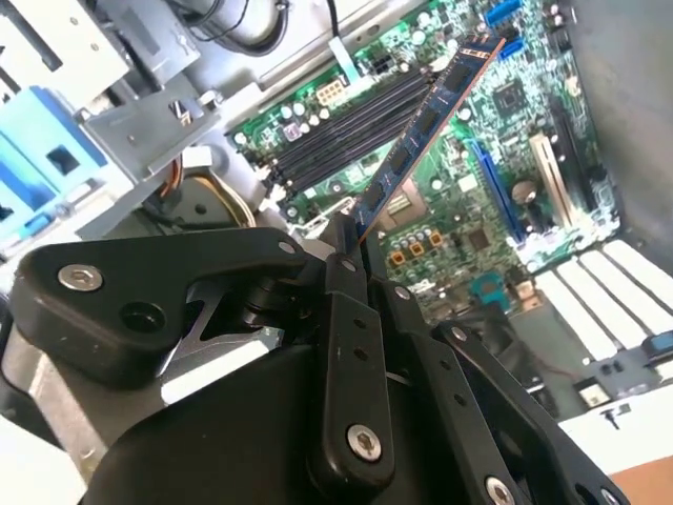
The ram at [430, 120] has a depth from the camera of 0.143 meters.
Point [65, 251] has a depth from the camera of 0.072 meters.
Point [23, 197] has a depth from the camera of 0.185 meters.
Point [656, 340] has a depth from the camera of 0.261 meters.
Point [288, 103] has a depth from the camera of 0.309 meters.
